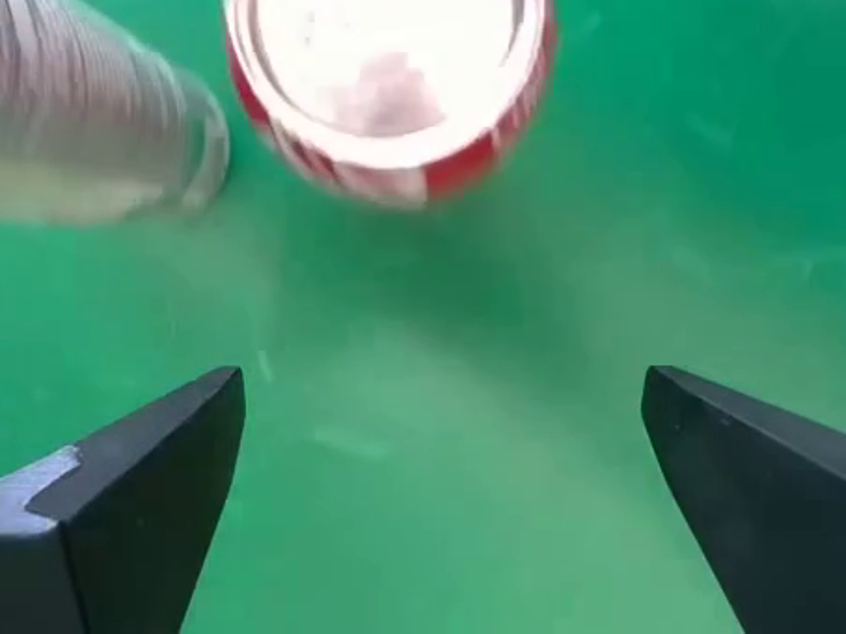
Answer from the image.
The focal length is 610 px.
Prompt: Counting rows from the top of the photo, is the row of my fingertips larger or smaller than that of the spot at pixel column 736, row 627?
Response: The row number is smaller for the fingertips.

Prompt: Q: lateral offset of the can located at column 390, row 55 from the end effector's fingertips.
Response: Close to 0.013 meters to the left.

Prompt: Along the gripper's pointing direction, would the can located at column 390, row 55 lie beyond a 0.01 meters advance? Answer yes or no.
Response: Yes.

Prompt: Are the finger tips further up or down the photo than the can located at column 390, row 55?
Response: In the photo, the finger tips appear further down.

